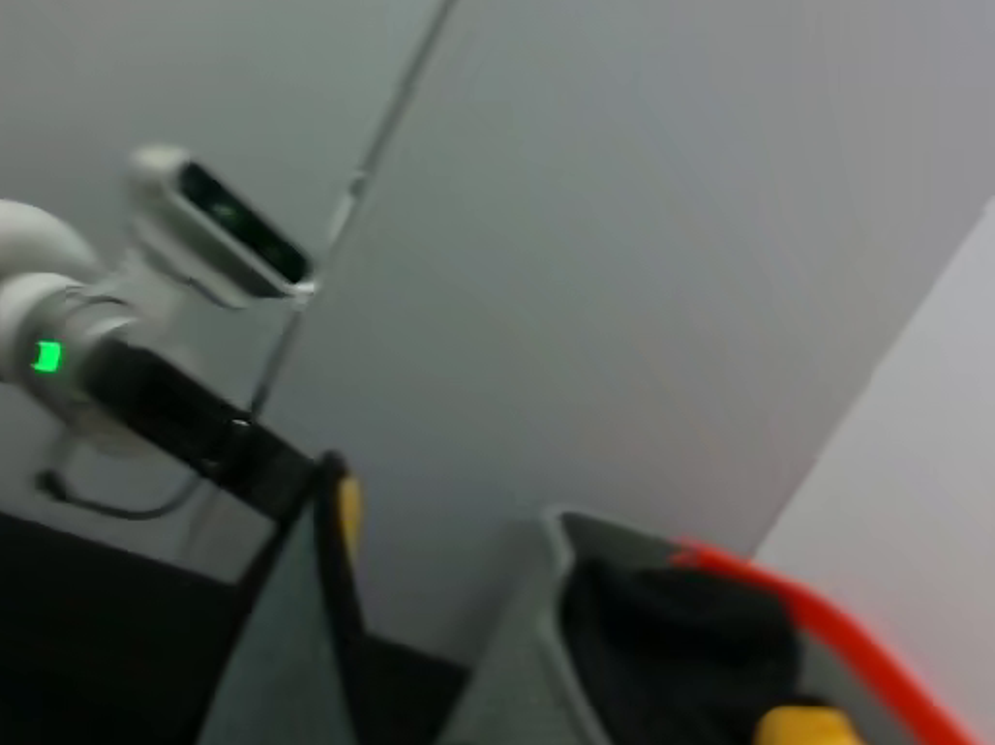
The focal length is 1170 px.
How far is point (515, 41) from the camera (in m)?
0.71
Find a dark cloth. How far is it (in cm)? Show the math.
Position in the image: (682, 653)
Endpoints: (572, 659), (795, 681)
Size in the image = √((795 − 572)² + (681 − 659)²) = 224 px
Physical size ≈ 12.7 cm
Depth = focal length × physical size / size in the image = 1170 × 12.7 / 224 = 66.3 cm
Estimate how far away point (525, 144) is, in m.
0.74
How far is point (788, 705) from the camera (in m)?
0.70
